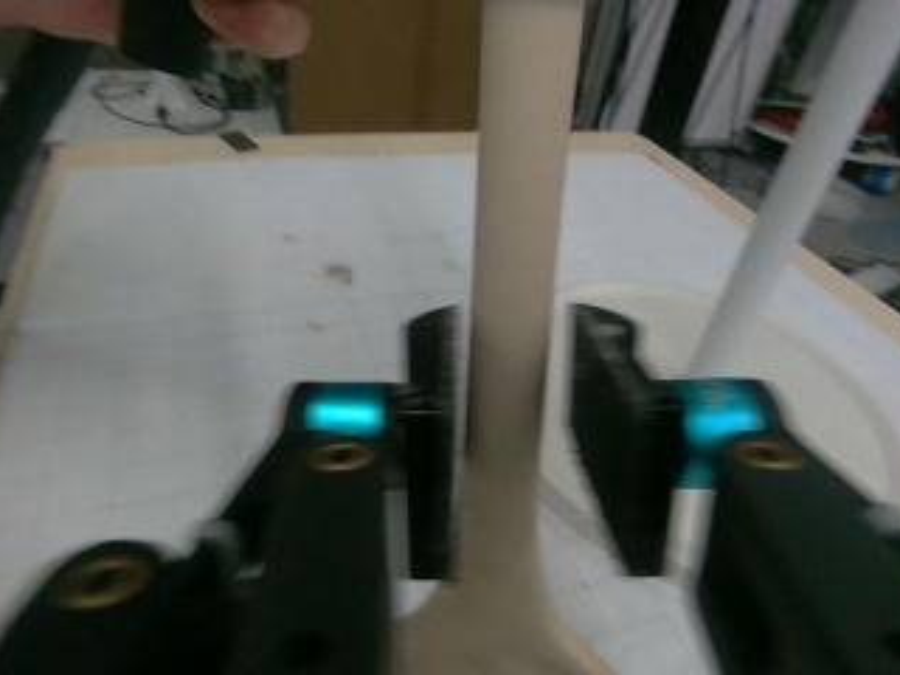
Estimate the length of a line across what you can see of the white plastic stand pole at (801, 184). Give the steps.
Physical span ≈ 1.8 cm
Endpoints: (779, 173), (822, 195)
Apparent span = √((822 − 779)² + (195 − 173)²) = 48 px
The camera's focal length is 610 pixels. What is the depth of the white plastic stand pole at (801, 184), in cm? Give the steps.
Depth = focal length × physical span ÷ apparent span = 610 × 1.8 ÷ 48 = 22.9 cm
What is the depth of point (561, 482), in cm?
25.5
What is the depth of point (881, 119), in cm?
245.2
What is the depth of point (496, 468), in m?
0.09
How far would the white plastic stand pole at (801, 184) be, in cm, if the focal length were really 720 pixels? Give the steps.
Depth = focal length × physical span ÷ apparent span = 720 × 1.8 ÷ 48 = 27.0 cm
